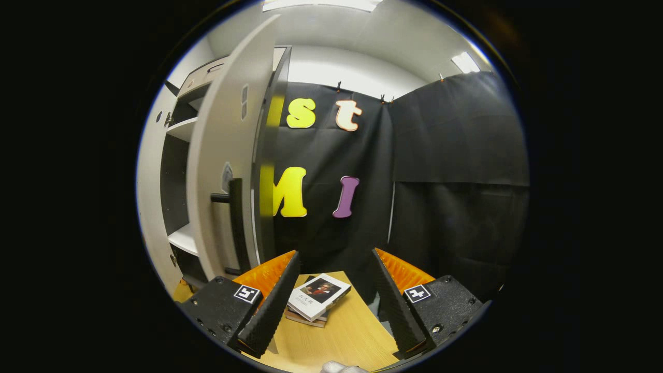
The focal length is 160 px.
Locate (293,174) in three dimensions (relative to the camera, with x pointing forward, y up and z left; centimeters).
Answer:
(84.6, 15.5, 21.0)

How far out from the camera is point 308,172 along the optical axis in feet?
2.851

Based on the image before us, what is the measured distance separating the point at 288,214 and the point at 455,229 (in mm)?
960

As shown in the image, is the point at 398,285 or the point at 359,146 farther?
the point at 359,146

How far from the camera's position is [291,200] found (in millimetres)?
864

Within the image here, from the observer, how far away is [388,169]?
3.383 ft

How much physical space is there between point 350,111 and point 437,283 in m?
1.102

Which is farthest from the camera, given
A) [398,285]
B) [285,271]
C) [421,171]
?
[421,171]

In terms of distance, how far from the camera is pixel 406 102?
0.809 m

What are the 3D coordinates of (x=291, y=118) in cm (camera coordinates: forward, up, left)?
(78.9, 54.3, 24.1)

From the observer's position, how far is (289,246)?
2.952ft

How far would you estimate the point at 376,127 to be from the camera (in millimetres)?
975

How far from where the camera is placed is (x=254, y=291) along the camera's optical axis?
67mm

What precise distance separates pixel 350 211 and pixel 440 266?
0.733 metres

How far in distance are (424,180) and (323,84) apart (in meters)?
1.003

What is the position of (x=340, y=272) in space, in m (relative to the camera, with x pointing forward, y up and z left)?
(0.786, -0.464, -0.048)

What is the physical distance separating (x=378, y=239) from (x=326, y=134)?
2.913 feet

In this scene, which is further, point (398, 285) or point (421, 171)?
point (421, 171)

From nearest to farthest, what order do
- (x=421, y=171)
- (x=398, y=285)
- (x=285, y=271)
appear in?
(x=398, y=285) → (x=285, y=271) → (x=421, y=171)

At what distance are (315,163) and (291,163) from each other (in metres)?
0.133

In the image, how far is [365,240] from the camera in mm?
1062

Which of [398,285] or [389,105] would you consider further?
[389,105]

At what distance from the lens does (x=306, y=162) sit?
856 millimetres
